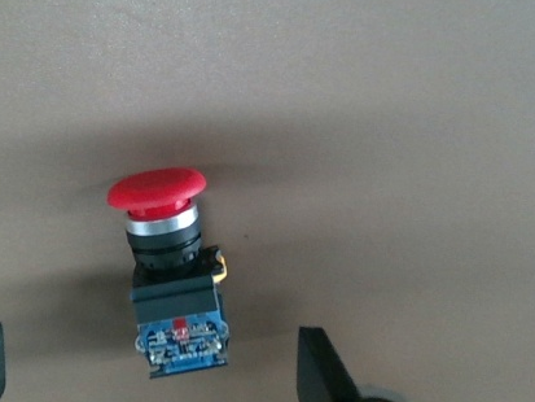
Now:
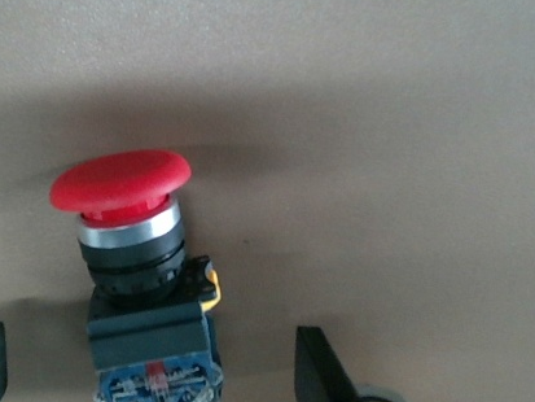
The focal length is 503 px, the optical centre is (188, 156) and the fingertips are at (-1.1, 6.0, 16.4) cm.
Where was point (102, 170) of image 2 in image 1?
[143, 181]
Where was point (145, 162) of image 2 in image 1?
[175, 176]
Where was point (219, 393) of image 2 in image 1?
[226, 344]
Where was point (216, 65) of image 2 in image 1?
[225, 106]
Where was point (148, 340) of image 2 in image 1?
[175, 303]
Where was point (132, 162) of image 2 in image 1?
[165, 176]
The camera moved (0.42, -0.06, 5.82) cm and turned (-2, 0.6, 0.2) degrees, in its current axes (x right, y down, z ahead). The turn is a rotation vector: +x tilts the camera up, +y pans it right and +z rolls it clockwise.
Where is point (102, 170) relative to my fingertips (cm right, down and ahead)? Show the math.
Same point in image 1: (143, 181)
Lens distortion: small
With the camera's turn undone = (143, 181) rotated by (2, -0.6, -0.2) degrees = (138, 164)
Disparity in x = 138 - 102 = 36 px
Pixels from centre = 138 - 188 = -50 px
Depth = (focal length × move right - pixels from centre × move ahead) / disparity = (503 × 0.42 - (-50) × 5.82) / 36 = (211.26 - (-291)) / 36 = 502.26 / 36 = 14.0 cm
Right of the camera = (x - centre x) × depth / focal length = (102 - 188) × 14.0 / 503 = -2.4 cm
Down from the camera = (y - centre y) × depth / focal length = (170 - 156) × 14.0 / 503 = 0.4 cm
Offset = (right, down, depth) - fingertips = (-2.4, 0.4, 14.0) - (-1.1, 6.0, 16.4) = (-1.3, -5.6, -2.4) cm
Is that point where the fingertips would close? no
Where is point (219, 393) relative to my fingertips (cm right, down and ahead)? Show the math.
Same point in image 1: (226, 344)
Lens distortion: small
With the camera's turn undone = (226, 344) rotated by (2, -0.6, -0.2) degrees = (221, 324)
Disparity in y = 324 - 393 = -69 px
Pixels from centre = 324 - 156 = 168 px
Depth = (focal length × move down - pixels from centre × move ahead) / disparity = (503 × (-0.06) - 168 × 5.82) / (-69) = (-30.18 - 977.76) / (-69) = -1007.94 / (-69) = 14.6 cm
Right of the camera = (x - centre x) × depth / focal length = (219 - 188) × 14.6 / 503 = 0.9 cm
Down from the camera = (y - centre y) × depth / focal length = (393 - 156) × 14.6 / 503 = 6.9 cm
Offset = (right, down, depth) - fingertips = (0.9, 6.9, 14.6) - (-1.1, 6.0, 16.4) = (2.0, 0.9, -1.8) cm
Is that point where the fingertips would close? yes
